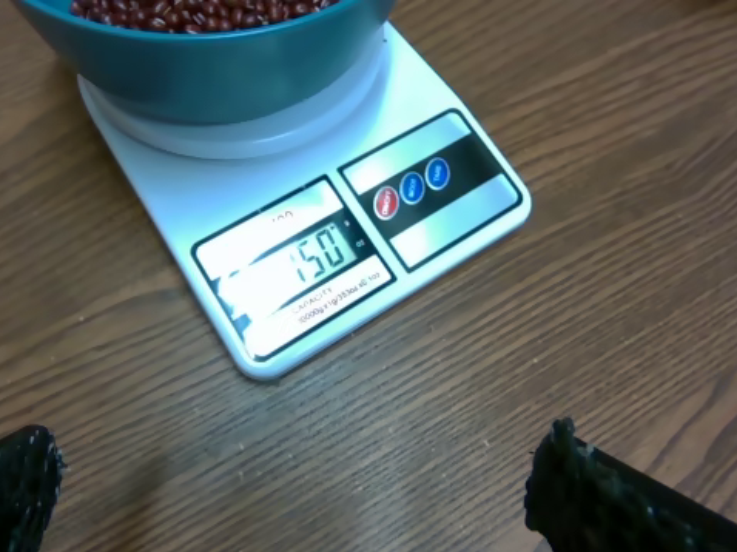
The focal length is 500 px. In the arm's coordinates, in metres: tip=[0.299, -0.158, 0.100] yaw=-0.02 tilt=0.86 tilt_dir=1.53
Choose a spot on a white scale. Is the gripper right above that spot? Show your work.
White scale: pixel (324, 202)
Where the gripper would land: (293, 474)
Error right in the picture ≈ 0.012 m
Error up in the picture ≈ 0.108 m
Picture right, in the arm's axes = (cos(yaw), sin(yaw)) = (cos(-0.02), sin(-0.02)) = (1.000, -0.020)
Picture up, in the arm's axes = (-sin(yaw), cos(yaw)) = (0.020, 1.000)
Move = error right · picture right + error up · picture up = 0.012 · (1.000, -0.020) + 0.108 · (0.020, 1.000) = (0.014, 0.108) m
Target = tip + move = (0.299, -0.158) + (0.014, 0.108) = (0.313, -0.050) m
Length of the move = √(0.014² + 0.108²) = 0.109 m
Lined up (within 0.02 m)? 0.109 ≥ 0.02, so no
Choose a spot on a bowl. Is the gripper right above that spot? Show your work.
Bowl: pixel (215, 77)
Where the gripper would land: (293, 474)
Error right in the picture ≈ -0.027 m
Error up in the picture ≈ 0.114 m
Picture right, in the arm's axes = (cos(yaw), sin(yaw)) = (cos(-0.02), sin(-0.02)) = (1.000, -0.020)
Picture up, in the arm's axes = (-sin(yaw), cos(yaw)) = (0.020, 1.000)
Move = error right · picture right + error up · picture up = -0.027 · (1.000, -0.020) + 0.114 · (0.020, 1.000) = (-0.025, 0.115) m
Target = tip + move = (0.299, -0.158) + (-0.025, 0.115) = (0.274, -0.043) m
Length of the move = √((-0.025)² + 0.115²) = 0.118 m
Lined up (within 0.02 m)? 0.118 ≥ 0.02, so no
